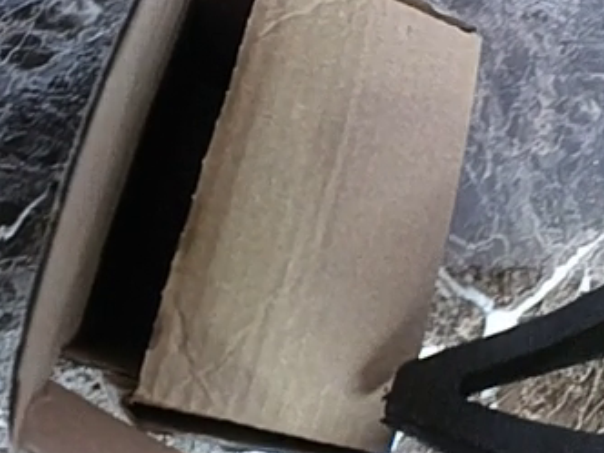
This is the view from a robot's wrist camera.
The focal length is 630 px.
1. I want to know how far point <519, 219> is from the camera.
Around 27.6 centimeters.
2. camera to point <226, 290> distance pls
Around 12.2 centimeters.
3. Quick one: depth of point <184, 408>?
Around 11.6 centimeters.
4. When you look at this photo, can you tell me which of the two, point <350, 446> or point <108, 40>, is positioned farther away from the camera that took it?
Point <108, 40>.
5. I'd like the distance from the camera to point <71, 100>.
Around 21.4 centimeters.
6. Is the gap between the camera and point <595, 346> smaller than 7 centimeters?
No.
